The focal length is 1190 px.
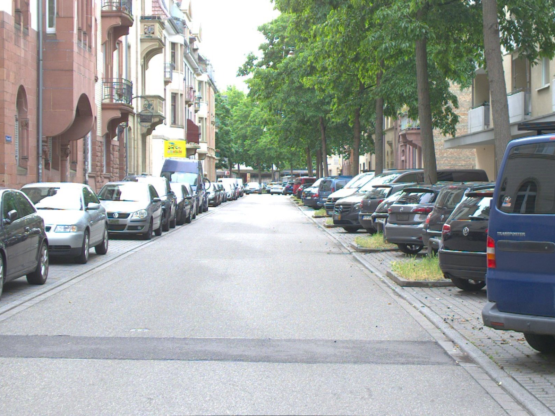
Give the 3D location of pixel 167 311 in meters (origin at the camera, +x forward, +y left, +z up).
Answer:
(13.69, 1.26, -1.19)

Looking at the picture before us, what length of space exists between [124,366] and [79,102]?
79.2 ft

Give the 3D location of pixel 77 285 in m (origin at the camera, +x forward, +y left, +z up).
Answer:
(17.01, 2.86, -1.10)

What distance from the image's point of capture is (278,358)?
10425 mm

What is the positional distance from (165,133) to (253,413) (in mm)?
63892

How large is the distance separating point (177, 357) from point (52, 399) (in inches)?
83.4

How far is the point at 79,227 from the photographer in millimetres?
20740

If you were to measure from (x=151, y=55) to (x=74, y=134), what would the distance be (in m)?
21.2

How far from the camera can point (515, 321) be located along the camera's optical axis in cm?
967

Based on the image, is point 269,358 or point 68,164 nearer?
point 269,358

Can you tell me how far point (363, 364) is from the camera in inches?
398

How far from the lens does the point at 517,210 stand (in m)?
9.77

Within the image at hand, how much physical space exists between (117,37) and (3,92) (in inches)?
686

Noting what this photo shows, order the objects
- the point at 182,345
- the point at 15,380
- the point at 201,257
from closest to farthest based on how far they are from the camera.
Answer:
the point at 15,380, the point at 182,345, the point at 201,257

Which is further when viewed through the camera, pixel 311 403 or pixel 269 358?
pixel 269 358

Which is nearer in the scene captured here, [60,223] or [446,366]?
[446,366]

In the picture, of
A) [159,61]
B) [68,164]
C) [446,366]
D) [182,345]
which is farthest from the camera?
[159,61]

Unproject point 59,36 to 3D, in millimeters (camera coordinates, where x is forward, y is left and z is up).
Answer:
(32983, 6072, 4754)

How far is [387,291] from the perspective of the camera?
656 inches

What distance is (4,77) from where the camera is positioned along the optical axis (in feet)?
95.2

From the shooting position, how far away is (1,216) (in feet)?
52.2

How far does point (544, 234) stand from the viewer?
9486mm

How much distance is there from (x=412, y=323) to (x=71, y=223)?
30.7ft
